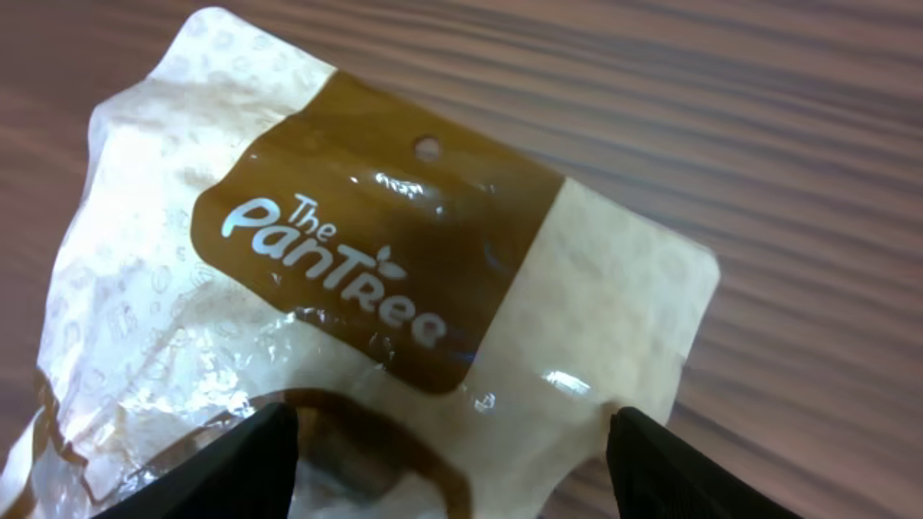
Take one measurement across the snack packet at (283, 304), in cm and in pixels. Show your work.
Real size ≈ 15.2 cm
Endpoints: (60, 248), (672, 403)
Apparent size = sqrt((672 - 60)^2 + (403 - 248)^2) = 631 px
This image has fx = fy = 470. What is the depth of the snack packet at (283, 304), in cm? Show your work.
Distance from the camera = focal length * real size / apparent size = 470 * 15.2 / 631 = 11.3 cm
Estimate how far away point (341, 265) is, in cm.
10.5
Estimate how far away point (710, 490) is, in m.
0.061
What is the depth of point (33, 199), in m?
0.130
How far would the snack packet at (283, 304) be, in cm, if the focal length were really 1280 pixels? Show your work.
Distance from the camera = focal length * real size / apparent size = 1280 * 15.2 / 631 = 30.8 cm
